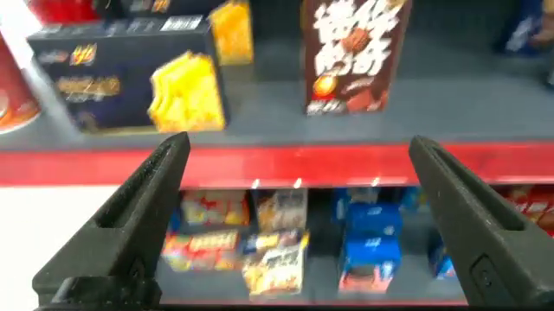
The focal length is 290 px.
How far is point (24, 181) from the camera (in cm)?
30.1
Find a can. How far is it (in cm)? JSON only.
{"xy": [20, 108], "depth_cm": 30.3}
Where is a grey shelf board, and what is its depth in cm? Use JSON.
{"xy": [470, 95], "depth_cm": 34.8}
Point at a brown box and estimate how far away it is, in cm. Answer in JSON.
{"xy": [355, 28], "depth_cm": 25.6}
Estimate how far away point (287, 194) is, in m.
0.579
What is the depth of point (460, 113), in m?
0.319
